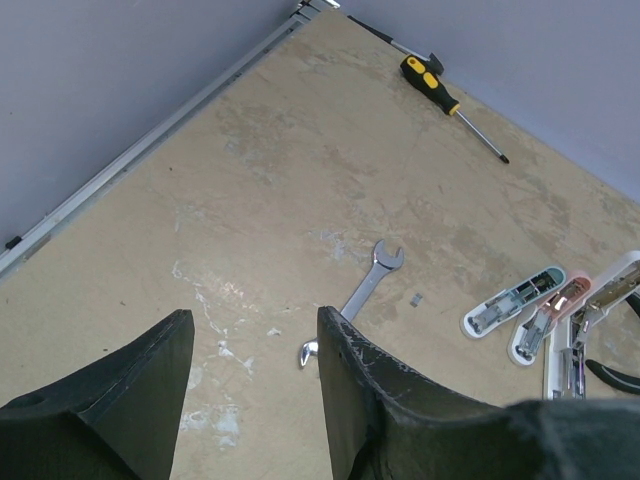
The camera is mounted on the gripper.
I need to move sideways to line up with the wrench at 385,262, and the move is 12.1 centimetres to the right.
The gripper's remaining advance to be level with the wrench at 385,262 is 21.2 centimetres.
